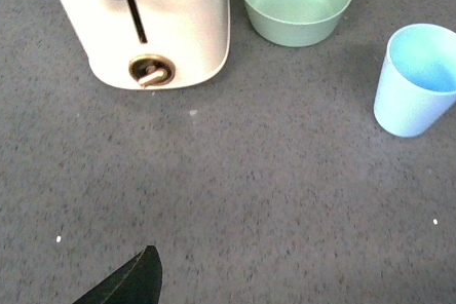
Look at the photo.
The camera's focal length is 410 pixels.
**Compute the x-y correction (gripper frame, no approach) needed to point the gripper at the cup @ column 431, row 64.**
right by 13 centimeters and down by 3 centimeters

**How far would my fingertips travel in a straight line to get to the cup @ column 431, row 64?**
32 centimeters

